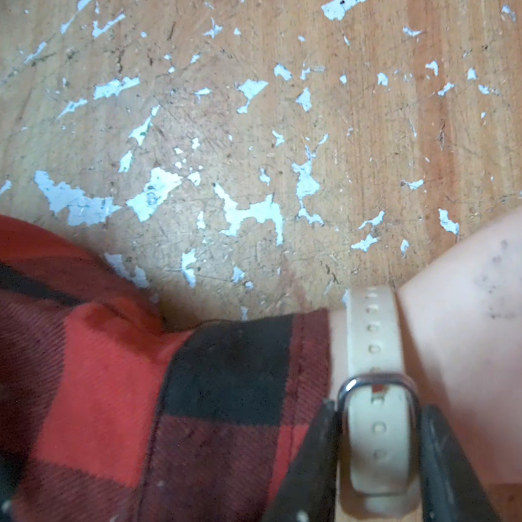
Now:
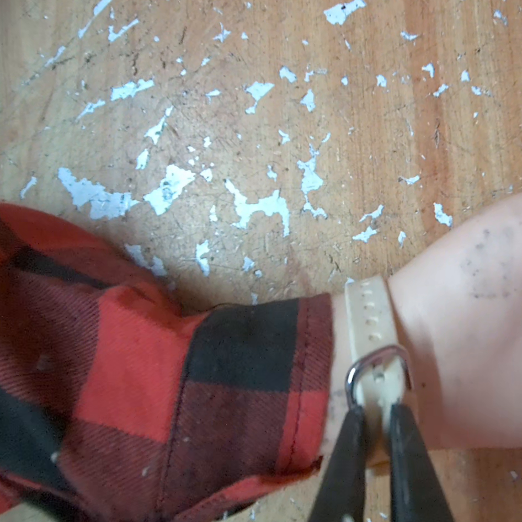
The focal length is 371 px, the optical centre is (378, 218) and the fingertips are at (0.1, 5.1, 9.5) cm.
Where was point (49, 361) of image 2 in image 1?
[5, 392]
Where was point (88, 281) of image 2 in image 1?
[56, 297]
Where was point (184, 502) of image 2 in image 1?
out of view
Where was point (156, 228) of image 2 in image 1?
[139, 236]
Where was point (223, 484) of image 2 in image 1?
out of view
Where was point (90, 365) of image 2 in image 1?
[53, 395]
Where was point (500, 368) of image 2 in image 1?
[519, 396]
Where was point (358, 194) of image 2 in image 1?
[357, 199]
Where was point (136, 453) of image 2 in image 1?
[103, 499]
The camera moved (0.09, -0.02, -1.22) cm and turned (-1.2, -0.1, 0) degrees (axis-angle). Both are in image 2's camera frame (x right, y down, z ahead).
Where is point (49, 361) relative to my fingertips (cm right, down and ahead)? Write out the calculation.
Match in image 1: (5, 392)
Lens distortion: small
Corrected for the turn = (5, 392) rotated by (1.2, 0.1, 0) degrees = (10, 382)
Shift in x = 10 - 49 = -39 px
Pixels from centre = 10 - 378 = -368 px
Depth = (focal length * move right - pixels from centre * move ahead) / shift = (371 * 0.09 - (-368) * (-1.22)) / (-39) = (33.39 - 448.96) / (-39) = -415.57 / (-39) = 10.7 cm
Right of the camera ≈ -9.5 cm
Down from the camera ≈ 3.9 cm
Offset = (right, down, depth) - fingertips = (-9.5, 3.9, 10.7) - (0.1, 5.1, 9.5) = (-9.6, -1.2, 1.2) cm
If I closed now, would that point be between the fingertips? no
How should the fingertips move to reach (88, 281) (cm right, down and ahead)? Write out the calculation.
Match in image 1: (56, 297)
Lens distortion: small
Corrected for the turn = (56, 297) rotated by (1.2, 0.1, 0) degrees = (58, 289)
Shift in x = 58 - 88 = -30 px
Pixels from centre = 58 - 378 = -320 px
Depth = (focal length * move right - pixels from centre * move ahead) / shift = (371 * 0.09 - (-320) * (-1.22)) / (-30) = (33.39 - 390.4) / (-30) = -357.01 / (-30) = 11.9 cm
Right of the camera = (x - centre x) * depth / focal length = (88 - 378) * 11.9 / 371 = -9.3 cm
Down from the camera = (y - centre y) * depth / focal length = (281 - 218) * 11.9 / 371 = 2.0 cm
Offset = (right, down, depth) - fingertips = (-9.3, 2.0, 11.9) - (0.1, 5.1, 9.5) = (-9.4, -3.1, 2.4) cm
If I closed now, would that point be between the fingertips? no
